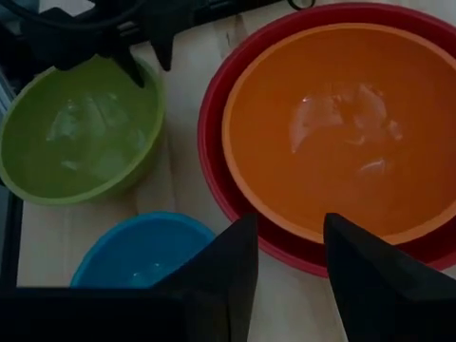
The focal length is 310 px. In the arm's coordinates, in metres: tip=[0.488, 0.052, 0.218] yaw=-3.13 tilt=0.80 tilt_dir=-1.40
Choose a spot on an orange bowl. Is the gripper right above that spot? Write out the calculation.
Orange bowl: at (358, 127)
Where the gripper would land: (303, 266)
Offset right in the picture ≈ 0.063 m
Offset up in the picture ≈ 0.147 m
Picture right, in the arm's axes = (cos(yaw), sin(yaw)) = (cos(-3.13), sin(-3.13)) = (-1.000, -0.012)
Picture up, in the arm's axes = (-sin(yaw), cos(yaw)) = (0.012, -1.000)
Move = offset right × picture right + offset up × picture up = 0.063 × (-1.000, -0.012) + 0.147 × (0.012, -1.000) = (-0.061, -0.148) m
Target = tip + move = (0.488, 0.052) + (-0.061, -0.148) = (0.427, -0.096) m
Length of the move = √((-0.061)² + (-0.148)²) = 0.160 m
Lined up (within 0.02 m)? 0.160 ≥ 0.02, so no
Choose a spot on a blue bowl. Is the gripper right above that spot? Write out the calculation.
Blue bowl: at (149, 245)
Where the gripper would land: (303, 266)
Offset right in the picture ≈ -0.153 m
Offset up in the picture ≈ 0.032 m
Picture right, in the arm's axes = (cos(yaw), sin(yaw)) = (cos(-3.13), sin(-3.13)) = (-1.000, -0.012)
Picture up, in the arm's axes = (-sin(yaw), cos(yaw)) = (0.012, -1.000)
Move = offset right × picture right + offset up × picture up = -0.153 × (-1.000, -0.012) + 0.032 × (0.012, -1.000) = (0.153, -0.030) m
Target = tip + move = (0.488, 0.052) + (0.153, -0.030) = (0.641, 0.022) m
Length of the move = √(0.153² + (-0.030)²) = 0.156 m
Lined up (within 0.02 m)? 0.156 ≥ 0.02, so no
